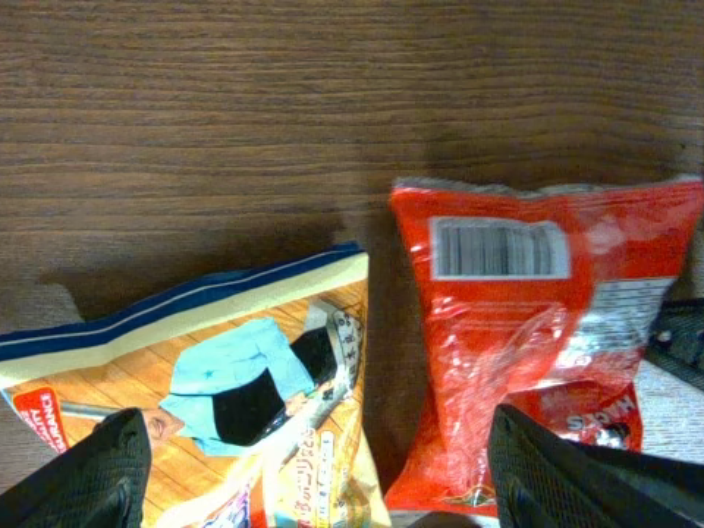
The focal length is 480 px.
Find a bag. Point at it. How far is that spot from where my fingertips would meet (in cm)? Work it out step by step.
Where the fingertips would meet: pixel (318, 433), depth ≈ 9.5 cm
Bag: pixel (231, 354), depth ≈ 16.0 cm
Ahead = object depth - fingertip depth = 16.0 - 9.5 = 6.5 cm
Right of the fingertips ≈ -3.0 cm
Down from the fingertips ≈ -0.4 cm
Distance = sqrt(ahead^2 + right^2 + down^2) = sqrt(6.5^2 + (-3.0)^2 + (-0.4)^2) = 7.2 cm
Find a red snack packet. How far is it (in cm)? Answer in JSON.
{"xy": [547, 264], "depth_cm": 15.6}
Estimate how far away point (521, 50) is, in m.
0.171
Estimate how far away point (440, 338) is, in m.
0.164
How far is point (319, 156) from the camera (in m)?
0.177
